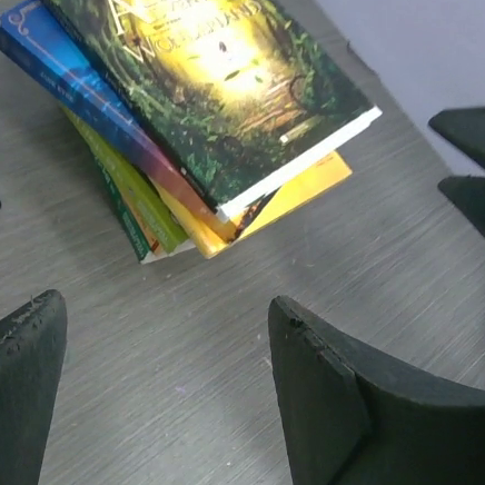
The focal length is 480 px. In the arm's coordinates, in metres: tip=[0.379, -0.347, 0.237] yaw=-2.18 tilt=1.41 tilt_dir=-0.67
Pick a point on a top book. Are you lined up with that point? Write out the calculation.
Top book: at (237, 91)
Spot straight below the gripper: (66, 421)
Offset right in the picture ≈ 0.068 m
Offset up in the picture ≈ 0.182 m
Picture right, in the arm's axes = (cos(yaw), sin(yaw)) = (cos(-2.18), sin(-2.18)) = (-0.572, -0.820)
Picture up, in the arm's axes = (-sin(yaw), cos(yaw)) = (0.820, -0.572)
Move = offset right * picture right + offset up * picture up = 0.068 * (-0.572, -0.820) + 0.182 * (0.820, -0.572) = (0.110, -0.160) m
New position = tip + move = (0.379, -0.347) + (0.110, -0.160) = (0.489, -0.507) m
Distance to move = sqrt(0.110^2 + (-0.160)^2) = 0.194 m
Lined up (within 0.02 m)? 0.194 >= 0.02, so no
